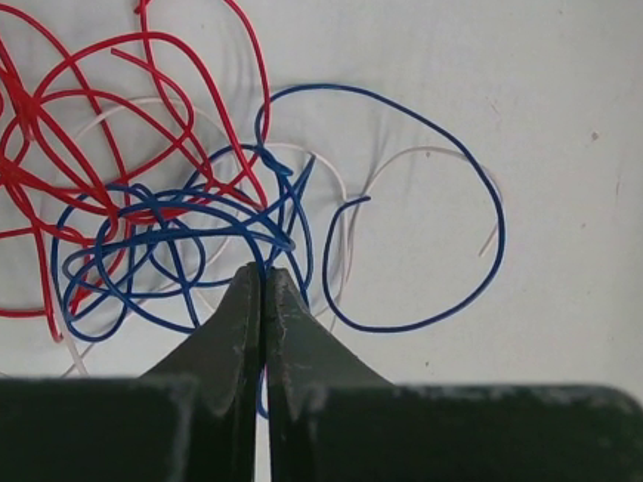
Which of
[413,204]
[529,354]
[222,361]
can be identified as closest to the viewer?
[222,361]

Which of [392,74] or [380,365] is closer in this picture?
[392,74]

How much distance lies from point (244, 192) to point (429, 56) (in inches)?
3.81

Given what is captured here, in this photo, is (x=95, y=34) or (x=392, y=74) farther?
(x=392, y=74)

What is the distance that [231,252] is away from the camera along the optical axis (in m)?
0.21

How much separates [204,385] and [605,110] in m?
0.28

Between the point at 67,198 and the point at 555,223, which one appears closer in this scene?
the point at 67,198

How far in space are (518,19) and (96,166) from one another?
0.625 feet

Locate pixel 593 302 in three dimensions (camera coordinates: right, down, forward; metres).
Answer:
(0.149, 0.033, 0.326)

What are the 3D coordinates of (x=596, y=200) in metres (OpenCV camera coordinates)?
(0.142, -0.022, 0.306)

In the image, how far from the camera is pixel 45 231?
0.18 m

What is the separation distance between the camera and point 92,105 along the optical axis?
0.18 m

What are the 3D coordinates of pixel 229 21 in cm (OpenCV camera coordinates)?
(-3.2, -7.7, 19.1)

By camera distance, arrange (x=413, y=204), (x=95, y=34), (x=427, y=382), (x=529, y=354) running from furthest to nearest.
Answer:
1. (x=529, y=354)
2. (x=427, y=382)
3. (x=413, y=204)
4. (x=95, y=34)

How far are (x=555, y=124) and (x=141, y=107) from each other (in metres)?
0.20

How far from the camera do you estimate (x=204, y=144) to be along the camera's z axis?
0.648 feet

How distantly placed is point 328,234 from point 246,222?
0.04 metres

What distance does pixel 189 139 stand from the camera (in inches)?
7.65

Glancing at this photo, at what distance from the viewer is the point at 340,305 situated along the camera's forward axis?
245mm

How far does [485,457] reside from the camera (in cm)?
3.1

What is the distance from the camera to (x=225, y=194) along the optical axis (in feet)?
0.68

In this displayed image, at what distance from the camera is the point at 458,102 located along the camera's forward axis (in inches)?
9.75

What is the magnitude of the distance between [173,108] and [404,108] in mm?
97
